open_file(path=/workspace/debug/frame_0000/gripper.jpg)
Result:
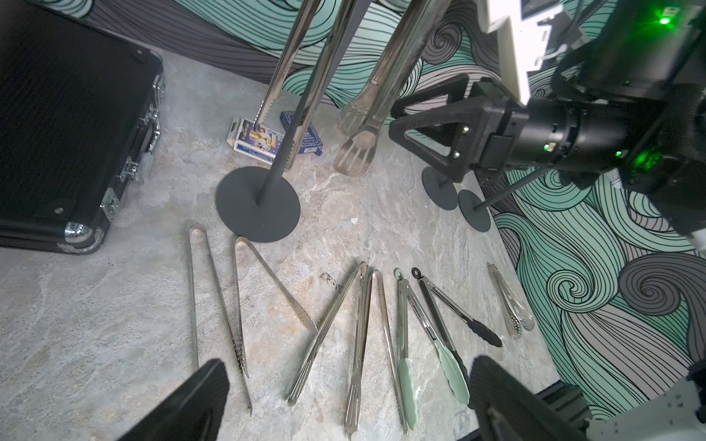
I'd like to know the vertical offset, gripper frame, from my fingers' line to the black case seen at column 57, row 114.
0.066 meters up

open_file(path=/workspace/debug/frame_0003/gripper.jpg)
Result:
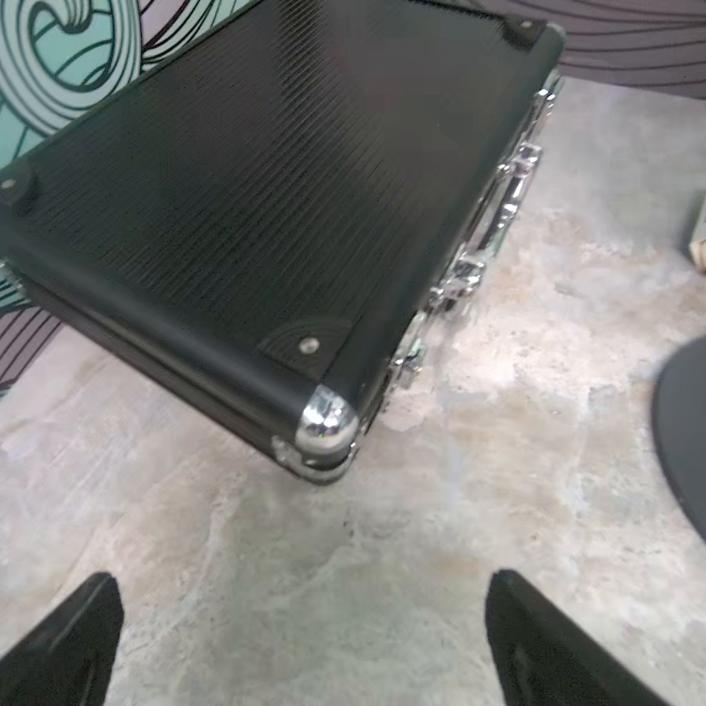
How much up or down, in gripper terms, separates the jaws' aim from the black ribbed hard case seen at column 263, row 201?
0.067 meters up

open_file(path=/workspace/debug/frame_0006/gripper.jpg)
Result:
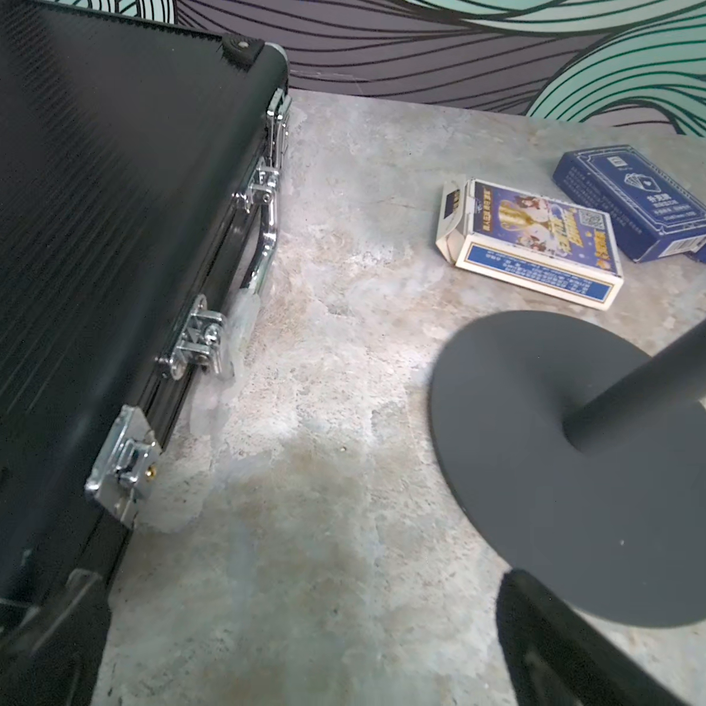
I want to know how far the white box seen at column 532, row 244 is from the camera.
0.228 meters

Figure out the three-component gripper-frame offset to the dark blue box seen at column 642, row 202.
0.222 meters right, 0.058 meters up, 0.210 meters forward

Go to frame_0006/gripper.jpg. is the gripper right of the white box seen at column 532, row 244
no

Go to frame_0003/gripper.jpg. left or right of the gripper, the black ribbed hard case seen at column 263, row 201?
left

